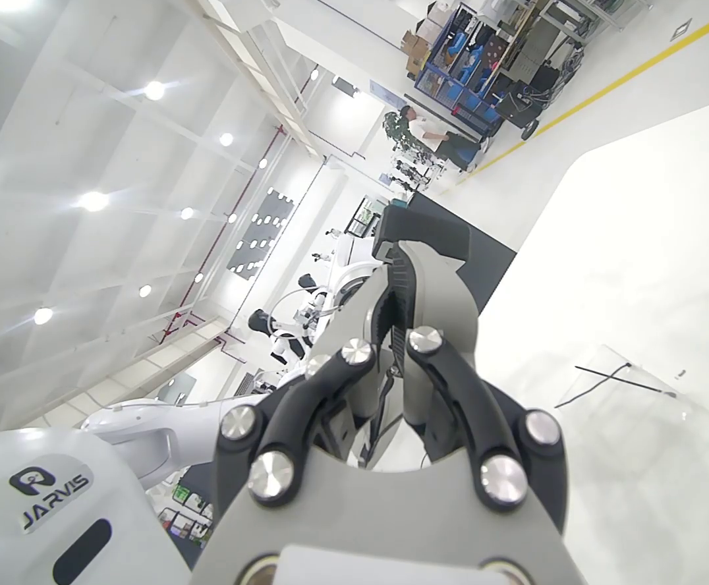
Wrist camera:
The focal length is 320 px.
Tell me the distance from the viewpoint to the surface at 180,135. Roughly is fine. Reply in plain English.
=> It's 13 feet away.
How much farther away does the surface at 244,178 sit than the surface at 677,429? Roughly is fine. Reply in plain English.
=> Roughly 18 feet.
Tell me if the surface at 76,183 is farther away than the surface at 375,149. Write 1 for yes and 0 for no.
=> 0
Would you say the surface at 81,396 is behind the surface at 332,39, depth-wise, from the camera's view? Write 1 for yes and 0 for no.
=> 1
